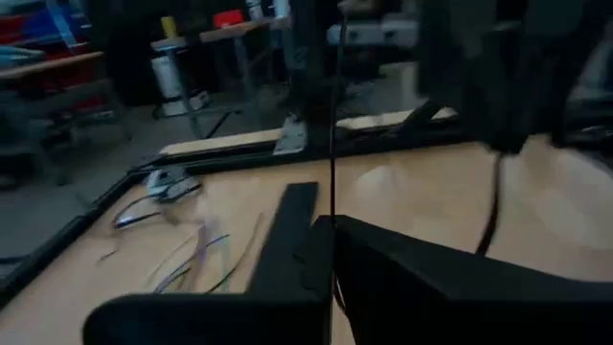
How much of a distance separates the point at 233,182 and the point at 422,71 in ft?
1.30

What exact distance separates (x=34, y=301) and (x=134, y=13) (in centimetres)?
467.7

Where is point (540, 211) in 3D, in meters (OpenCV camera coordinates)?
(0.256, 0.040, 0.339)

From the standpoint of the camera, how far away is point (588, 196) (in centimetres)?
34.5

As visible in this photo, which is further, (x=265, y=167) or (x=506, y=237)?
(x=265, y=167)

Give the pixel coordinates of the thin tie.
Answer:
[332,207]

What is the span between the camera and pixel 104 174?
2758 mm

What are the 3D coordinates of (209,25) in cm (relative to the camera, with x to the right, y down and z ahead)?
(-82.3, -124.3, 255.7)

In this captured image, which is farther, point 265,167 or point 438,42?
point 265,167

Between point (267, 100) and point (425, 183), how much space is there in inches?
123.78

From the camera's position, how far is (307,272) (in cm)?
6.4

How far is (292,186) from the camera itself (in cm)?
46.0

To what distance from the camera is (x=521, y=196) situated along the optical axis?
36.4cm

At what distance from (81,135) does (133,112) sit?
34.38 inches

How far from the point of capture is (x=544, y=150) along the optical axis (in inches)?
17.38

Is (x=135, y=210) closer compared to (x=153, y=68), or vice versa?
(x=135, y=210)

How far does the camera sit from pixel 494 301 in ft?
0.12

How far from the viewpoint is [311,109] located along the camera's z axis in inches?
19.97
